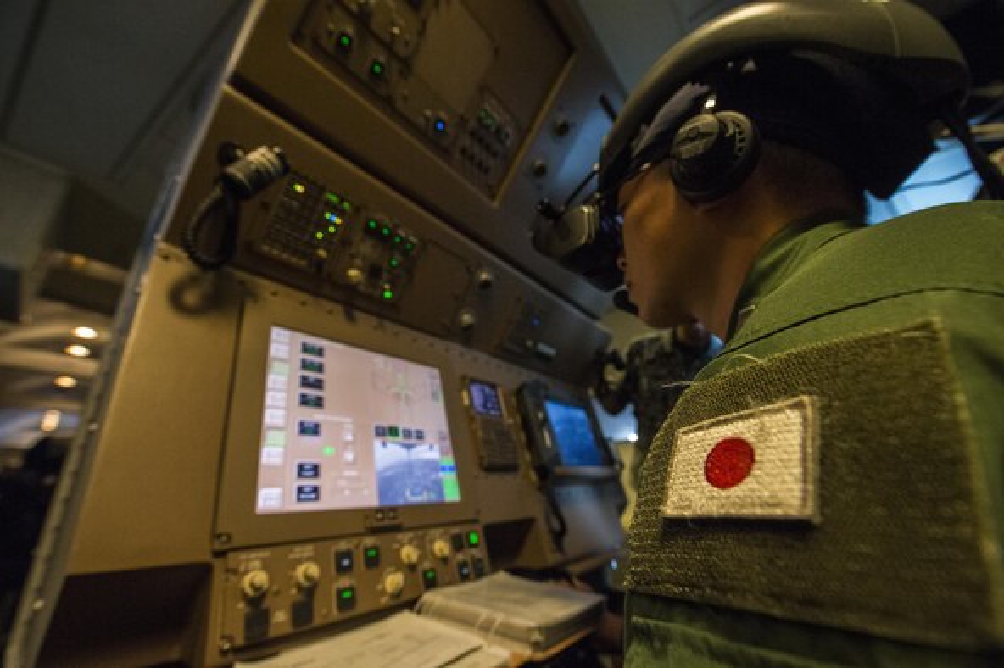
<question>From this vantage point, how far off is the display screen located at (350,429)?</question>
<answer>Looking through the camera, the display screen located at (350,429) is about 63.4 cm away.</answer>
<question>So how much further back is point (747,146) than the japanese flag patch located at (748,465), then?</question>
<answer>Subtracting the depth of the japanese flag patch located at (748,465) from that of point (747,146) gives 14.2 cm.</answer>
<question>How much distance separates the camera from the black cable located at (229,202)?</question>
<answer>Judging by eye, the black cable located at (229,202) is 57.6 cm from the camera.</answer>
<question>For this image, determine the depth of the headset ear cup.</question>
<answer>The range from the camera to the headset ear cup is 39.4 cm.</answer>
<question>depth from camera for point (239,109)</question>
<answer>The distance between the lens and point (239,109) is 58.8 cm.</answer>
